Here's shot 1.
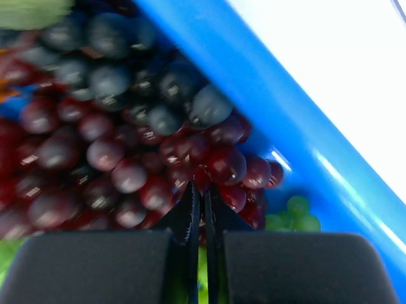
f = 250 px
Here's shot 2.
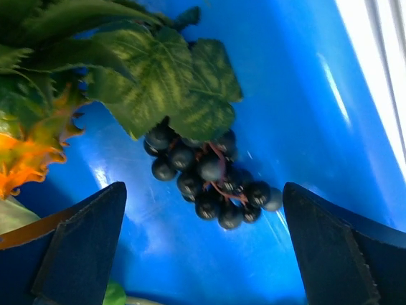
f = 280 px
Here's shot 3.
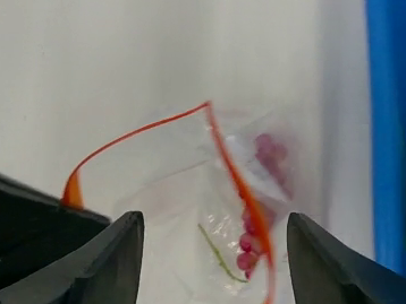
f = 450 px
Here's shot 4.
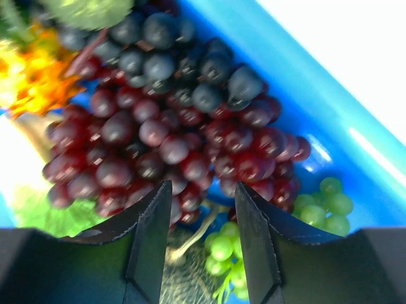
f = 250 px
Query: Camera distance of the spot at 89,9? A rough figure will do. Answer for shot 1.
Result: 0.10m
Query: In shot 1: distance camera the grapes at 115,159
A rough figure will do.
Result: 0.15m
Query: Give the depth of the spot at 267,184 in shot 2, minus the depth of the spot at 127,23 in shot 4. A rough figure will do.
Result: 0.08m
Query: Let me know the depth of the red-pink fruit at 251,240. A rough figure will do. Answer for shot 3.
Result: 0.46m
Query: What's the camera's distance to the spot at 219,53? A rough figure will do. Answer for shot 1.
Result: 0.07m
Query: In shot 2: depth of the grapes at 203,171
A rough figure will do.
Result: 0.18m
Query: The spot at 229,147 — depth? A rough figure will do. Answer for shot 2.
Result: 0.19m
